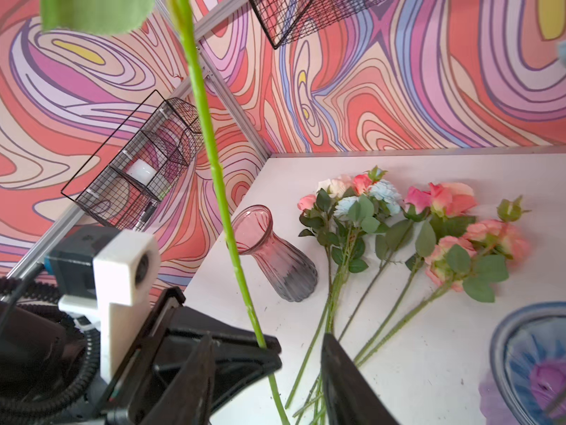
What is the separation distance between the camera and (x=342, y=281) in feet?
1.618

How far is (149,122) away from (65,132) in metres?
0.194

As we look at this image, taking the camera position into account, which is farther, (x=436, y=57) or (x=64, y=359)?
(x=436, y=57)

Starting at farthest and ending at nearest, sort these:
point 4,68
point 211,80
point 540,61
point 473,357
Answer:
point 211,80 → point 4,68 → point 540,61 → point 473,357

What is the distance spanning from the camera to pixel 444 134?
0.582m

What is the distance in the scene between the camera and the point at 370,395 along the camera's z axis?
0.214ft

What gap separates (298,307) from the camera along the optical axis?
529 millimetres

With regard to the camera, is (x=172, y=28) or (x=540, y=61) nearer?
(x=540, y=61)

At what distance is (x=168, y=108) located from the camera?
2.223 ft

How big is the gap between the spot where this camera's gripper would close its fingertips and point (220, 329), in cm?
8.3

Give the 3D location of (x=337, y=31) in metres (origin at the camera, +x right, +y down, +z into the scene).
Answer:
(0.116, -0.368, 0.527)

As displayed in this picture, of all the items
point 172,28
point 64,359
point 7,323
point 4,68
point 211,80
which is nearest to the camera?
point 7,323

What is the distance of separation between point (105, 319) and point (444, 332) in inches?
17.82

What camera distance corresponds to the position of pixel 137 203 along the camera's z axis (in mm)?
656

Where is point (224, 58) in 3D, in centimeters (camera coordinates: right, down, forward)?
(-18.7, -45.3, 73.2)

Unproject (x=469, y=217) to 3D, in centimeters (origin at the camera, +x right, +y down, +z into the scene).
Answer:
(33.3, 0.9, 45.8)

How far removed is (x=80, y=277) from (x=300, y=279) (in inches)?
16.10

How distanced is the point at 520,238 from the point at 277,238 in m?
0.362

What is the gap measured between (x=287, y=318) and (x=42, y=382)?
0.431 m

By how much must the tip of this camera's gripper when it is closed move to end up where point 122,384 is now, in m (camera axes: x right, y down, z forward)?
(-0.087, 0.047, 0.041)

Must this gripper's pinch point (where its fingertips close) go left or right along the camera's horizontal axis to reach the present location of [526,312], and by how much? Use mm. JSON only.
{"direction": "right", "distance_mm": 193}

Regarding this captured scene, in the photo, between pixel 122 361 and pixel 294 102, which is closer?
pixel 122 361

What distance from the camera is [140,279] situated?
0.130 m

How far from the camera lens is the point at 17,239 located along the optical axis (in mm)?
494

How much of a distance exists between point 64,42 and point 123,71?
125 mm

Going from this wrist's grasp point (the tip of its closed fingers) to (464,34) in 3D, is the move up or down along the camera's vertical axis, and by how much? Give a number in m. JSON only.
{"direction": "up", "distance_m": 0.336}

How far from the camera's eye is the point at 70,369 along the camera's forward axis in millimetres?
161
